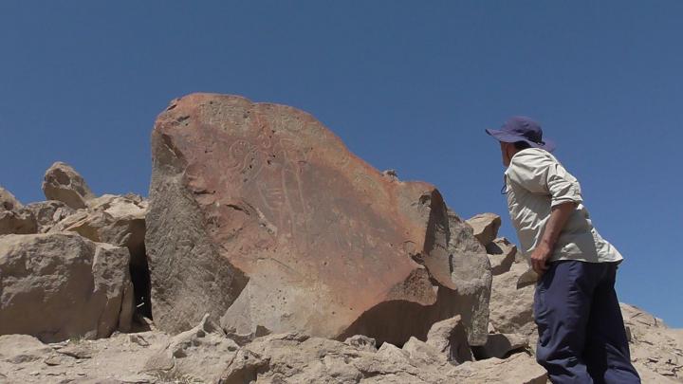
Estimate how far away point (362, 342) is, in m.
4.066
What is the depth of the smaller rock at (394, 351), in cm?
380.9
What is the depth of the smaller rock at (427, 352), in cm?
399.0
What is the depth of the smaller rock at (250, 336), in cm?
414.5
